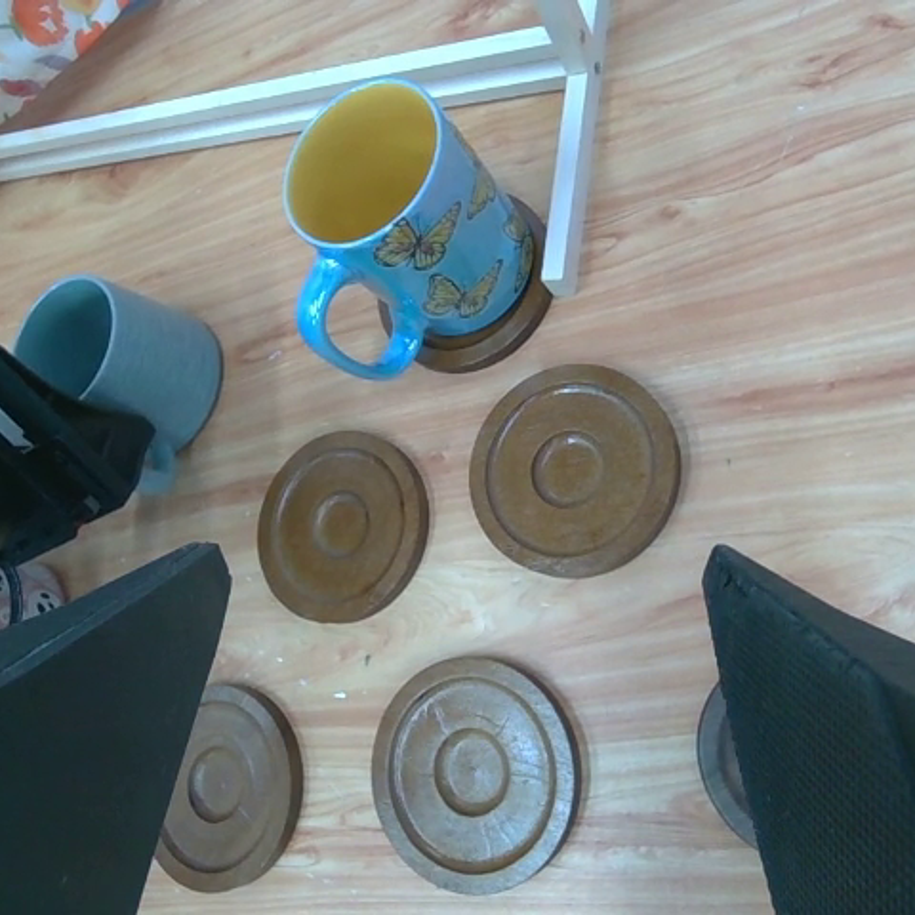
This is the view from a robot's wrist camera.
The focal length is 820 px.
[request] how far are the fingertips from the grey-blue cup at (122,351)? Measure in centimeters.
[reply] 39.0 cm
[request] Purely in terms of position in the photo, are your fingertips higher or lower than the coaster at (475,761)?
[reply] higher
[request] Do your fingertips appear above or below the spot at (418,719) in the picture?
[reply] above
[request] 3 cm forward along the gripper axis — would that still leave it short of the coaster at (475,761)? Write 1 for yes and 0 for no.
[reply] 1
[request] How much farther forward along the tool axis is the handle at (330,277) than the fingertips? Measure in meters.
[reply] 0.224 m
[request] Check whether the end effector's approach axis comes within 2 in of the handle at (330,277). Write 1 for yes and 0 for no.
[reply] 0
